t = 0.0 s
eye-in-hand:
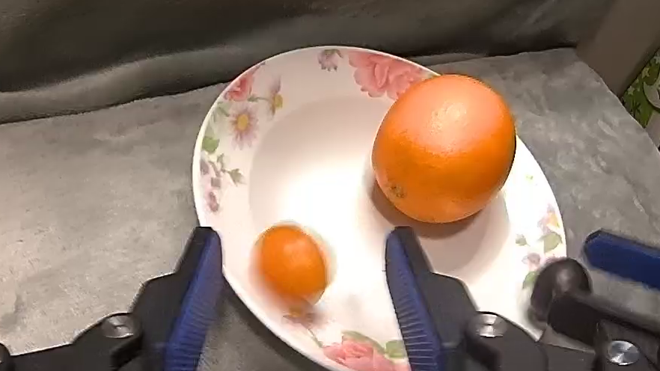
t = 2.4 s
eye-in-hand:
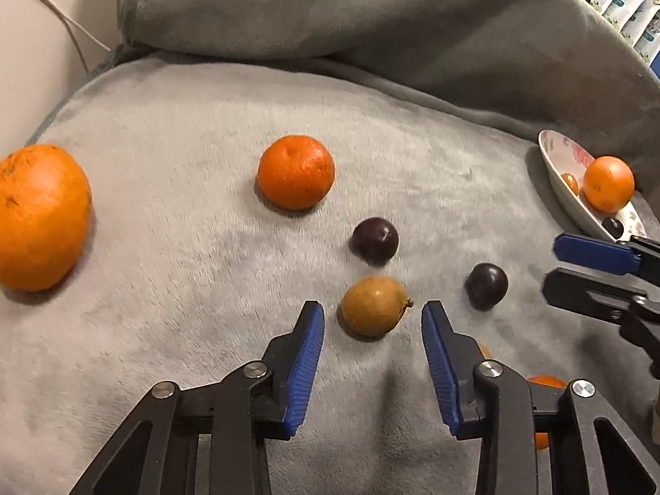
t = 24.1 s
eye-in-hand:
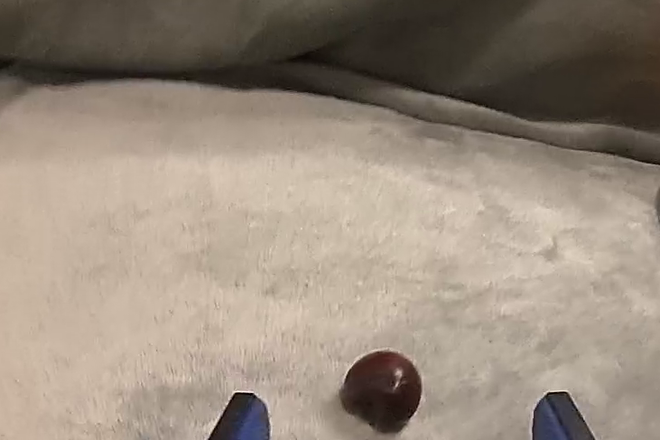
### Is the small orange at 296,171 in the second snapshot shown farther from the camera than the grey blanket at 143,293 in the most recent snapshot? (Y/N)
N

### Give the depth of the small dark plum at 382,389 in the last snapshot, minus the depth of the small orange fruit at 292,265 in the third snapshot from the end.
2.3cm

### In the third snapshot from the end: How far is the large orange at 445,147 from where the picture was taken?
17.8cm

